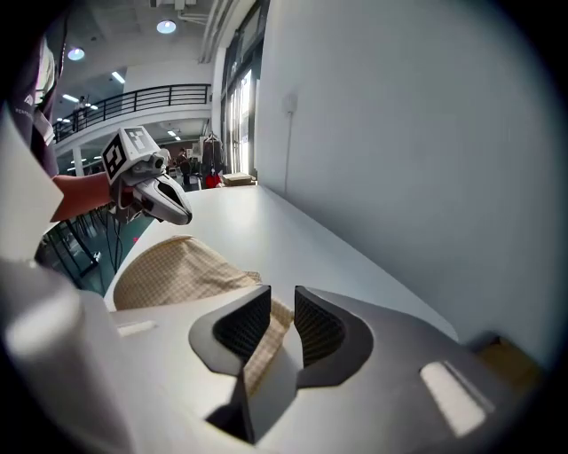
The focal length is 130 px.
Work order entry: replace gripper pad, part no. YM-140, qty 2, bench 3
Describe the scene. A gripper with dark ribbed fingers points along a long white table beside a plain wall, with a checked beige cloth lying in front of it. On the left, a person's arm is next to another gripper device that carries black-and-white square markers. Behind them is a large indoor space with a raised walkway and tall windows.
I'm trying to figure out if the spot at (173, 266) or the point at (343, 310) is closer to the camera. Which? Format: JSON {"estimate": "point at (343, 310)"}
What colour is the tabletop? White
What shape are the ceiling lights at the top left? The nearest ceiling lights look round, while some farther ones look like long strips.
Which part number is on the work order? The part number on the work order is YM-140.
